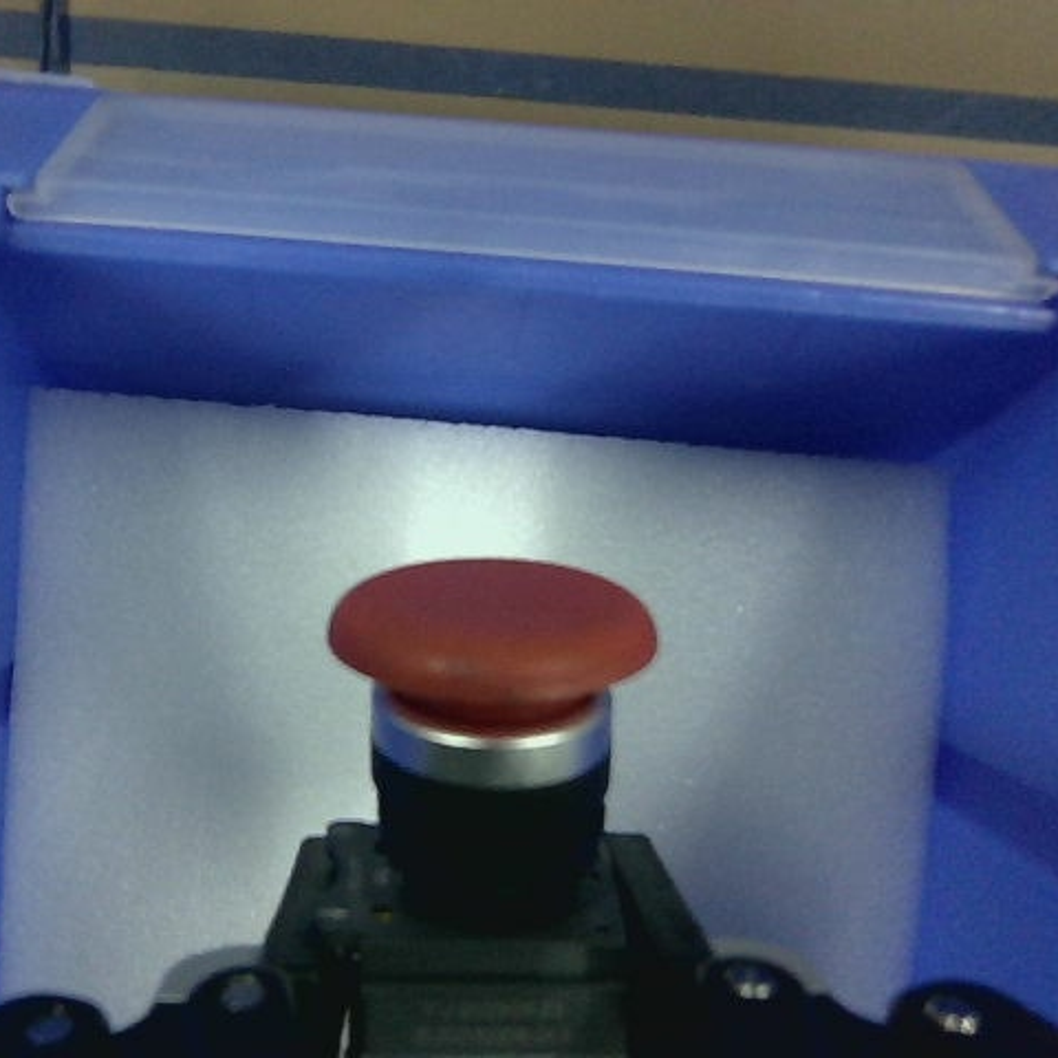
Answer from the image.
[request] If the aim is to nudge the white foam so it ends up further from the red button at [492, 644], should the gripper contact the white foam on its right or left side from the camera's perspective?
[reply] right
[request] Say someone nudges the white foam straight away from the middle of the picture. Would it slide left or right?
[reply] left
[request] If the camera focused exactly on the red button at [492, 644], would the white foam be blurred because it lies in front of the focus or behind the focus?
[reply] behind the focus
